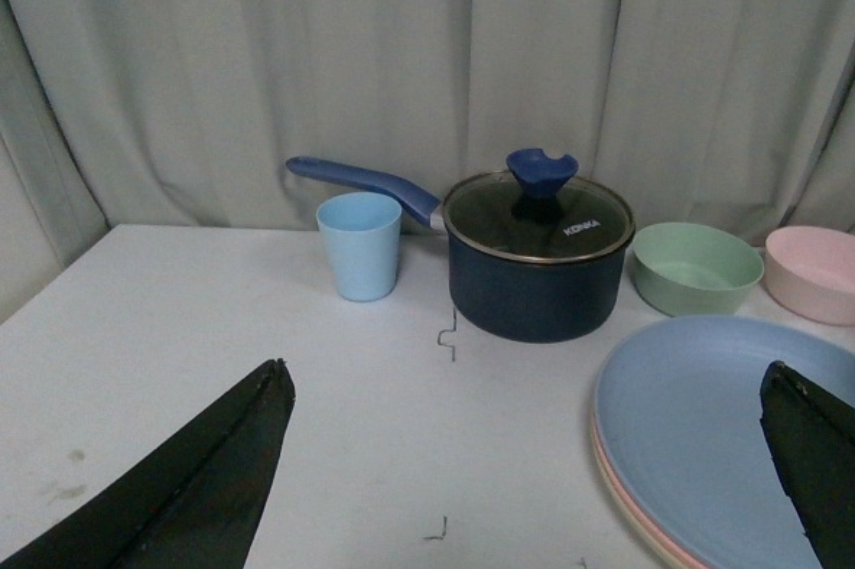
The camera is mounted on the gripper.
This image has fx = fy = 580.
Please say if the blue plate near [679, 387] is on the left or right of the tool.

right

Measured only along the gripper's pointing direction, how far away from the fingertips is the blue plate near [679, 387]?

around 0.247 meters

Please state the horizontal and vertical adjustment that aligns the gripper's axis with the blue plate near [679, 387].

right 0.157 meters, down 0.245 meters

